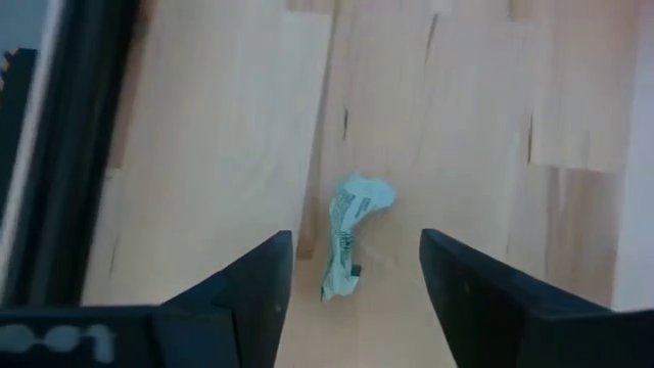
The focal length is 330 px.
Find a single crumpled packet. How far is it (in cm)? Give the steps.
Location: (348, 236)
Edge pixels: (320, 296), (371, 179)
Span in pixels = √((371 − 320)² + (296 − 179)²) = 128 px
Real span ≈ 5.4 cm
Distance from the camera = focal length × real span ÷ span in pixels = 330 × 5.4 ÷ 128 = 13.9 cm
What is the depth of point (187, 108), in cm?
15.3
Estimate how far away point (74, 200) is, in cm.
14.1
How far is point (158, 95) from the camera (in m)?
0.155
